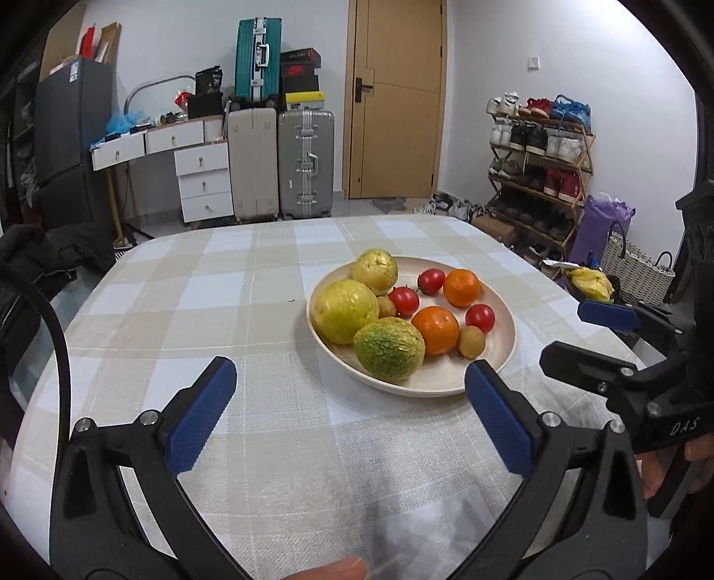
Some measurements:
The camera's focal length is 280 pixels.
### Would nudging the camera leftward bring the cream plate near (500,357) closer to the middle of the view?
no

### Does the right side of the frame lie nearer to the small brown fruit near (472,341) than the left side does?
yes

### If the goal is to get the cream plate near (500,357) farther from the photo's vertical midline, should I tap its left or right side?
left

